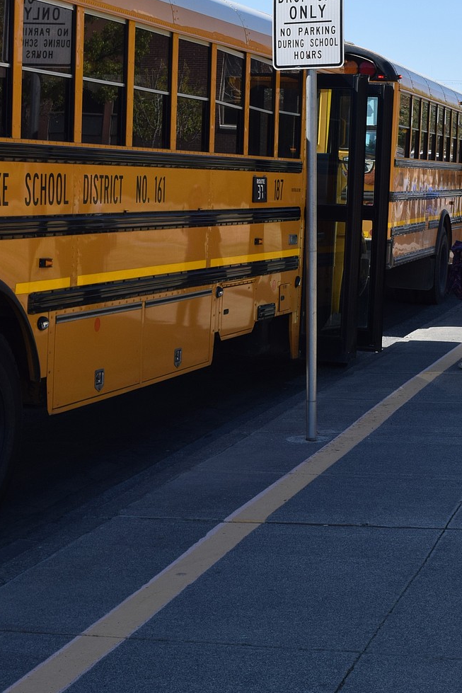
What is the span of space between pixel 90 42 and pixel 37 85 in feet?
1.89

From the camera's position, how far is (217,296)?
8.82 m

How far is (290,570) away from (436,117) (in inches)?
493

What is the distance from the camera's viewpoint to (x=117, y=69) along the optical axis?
23.4 ft

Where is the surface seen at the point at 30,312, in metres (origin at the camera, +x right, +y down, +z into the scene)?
(-0.94, -0.16, 6.44)

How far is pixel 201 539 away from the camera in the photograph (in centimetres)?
597

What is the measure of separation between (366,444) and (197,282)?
4.86ft

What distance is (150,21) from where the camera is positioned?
7457 mm

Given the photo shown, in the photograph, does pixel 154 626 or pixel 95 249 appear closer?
pixel 154 626

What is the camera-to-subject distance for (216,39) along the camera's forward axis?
847 cm

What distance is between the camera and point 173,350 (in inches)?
320

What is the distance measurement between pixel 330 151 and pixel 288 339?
1568mm

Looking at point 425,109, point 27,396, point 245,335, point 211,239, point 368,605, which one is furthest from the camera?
point 425,109

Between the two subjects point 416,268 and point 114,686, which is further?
point 416,268

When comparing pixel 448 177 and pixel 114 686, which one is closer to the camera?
pixel 114 686

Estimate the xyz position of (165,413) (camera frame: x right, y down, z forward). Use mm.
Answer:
(-461, 470, 9721)

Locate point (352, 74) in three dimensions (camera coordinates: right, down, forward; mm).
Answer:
(979, -2187, 10851)

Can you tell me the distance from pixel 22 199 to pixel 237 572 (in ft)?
6.73

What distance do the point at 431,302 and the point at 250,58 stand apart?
8.70 metres

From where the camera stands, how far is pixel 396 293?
59.5 ft

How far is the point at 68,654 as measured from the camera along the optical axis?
4.60m

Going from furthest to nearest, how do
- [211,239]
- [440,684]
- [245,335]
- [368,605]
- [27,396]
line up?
[245,335] → [211,239] → [27,396] → [368,605] → [440,684]

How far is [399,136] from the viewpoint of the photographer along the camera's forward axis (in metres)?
14.7
